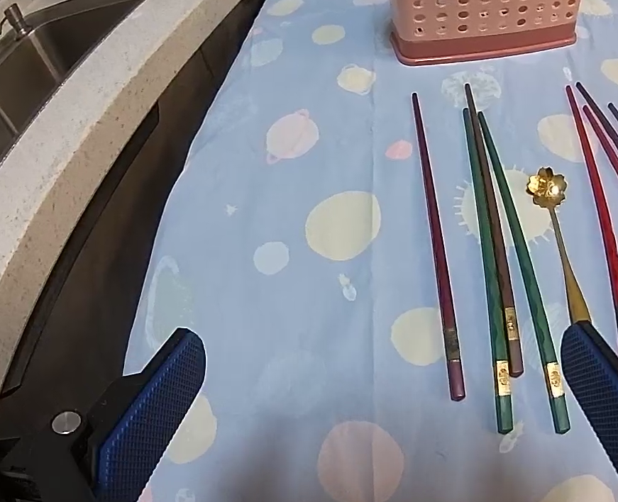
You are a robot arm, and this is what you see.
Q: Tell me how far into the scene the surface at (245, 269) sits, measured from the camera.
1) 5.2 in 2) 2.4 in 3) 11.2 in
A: 3
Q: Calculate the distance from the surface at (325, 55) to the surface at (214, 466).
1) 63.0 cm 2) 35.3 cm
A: 2
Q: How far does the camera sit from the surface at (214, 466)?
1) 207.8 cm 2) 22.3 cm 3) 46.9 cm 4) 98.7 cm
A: 2
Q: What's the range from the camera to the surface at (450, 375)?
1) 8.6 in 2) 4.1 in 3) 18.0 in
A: 1
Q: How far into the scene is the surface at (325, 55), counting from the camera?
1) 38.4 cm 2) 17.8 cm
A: 1
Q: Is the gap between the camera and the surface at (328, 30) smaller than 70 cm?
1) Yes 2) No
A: 1
